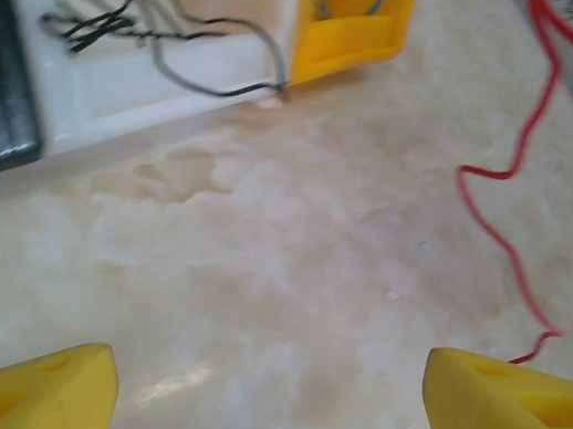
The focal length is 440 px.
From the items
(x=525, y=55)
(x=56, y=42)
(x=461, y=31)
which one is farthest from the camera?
(x=525, y=55)

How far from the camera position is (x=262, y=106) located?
0.242m

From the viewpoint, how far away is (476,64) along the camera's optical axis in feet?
1.459

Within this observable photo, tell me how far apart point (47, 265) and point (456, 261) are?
0.236m

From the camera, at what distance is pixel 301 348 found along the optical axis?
193 mm

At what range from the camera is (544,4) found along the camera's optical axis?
62.2 cm

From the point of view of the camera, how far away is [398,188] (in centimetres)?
28.3

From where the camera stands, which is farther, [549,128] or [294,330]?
[549,128]

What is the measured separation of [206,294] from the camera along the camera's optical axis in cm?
17.8

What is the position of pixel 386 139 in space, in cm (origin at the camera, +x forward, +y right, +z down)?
(29.8, 6.8, -5.1)

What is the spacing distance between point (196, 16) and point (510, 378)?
21.7cm

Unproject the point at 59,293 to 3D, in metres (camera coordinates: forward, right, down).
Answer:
(0.147, -0.079, 0.027)

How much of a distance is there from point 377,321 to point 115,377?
0.511 feet

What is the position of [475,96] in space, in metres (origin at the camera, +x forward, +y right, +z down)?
(0.410, 0.175, -0.110)

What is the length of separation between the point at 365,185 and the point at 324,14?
0.116 metres

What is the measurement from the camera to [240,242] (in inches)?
7.77

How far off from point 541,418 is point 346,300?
0.474 ft

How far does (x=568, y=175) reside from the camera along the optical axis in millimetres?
459

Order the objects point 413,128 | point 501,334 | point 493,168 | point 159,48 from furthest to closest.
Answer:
point 493,168, point 413,128, point 501,334, point 159,48

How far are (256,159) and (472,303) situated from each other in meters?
0.165

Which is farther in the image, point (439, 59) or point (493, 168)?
point (439, 59)

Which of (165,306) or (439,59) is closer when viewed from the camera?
(165,306)

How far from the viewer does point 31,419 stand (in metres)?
0.062
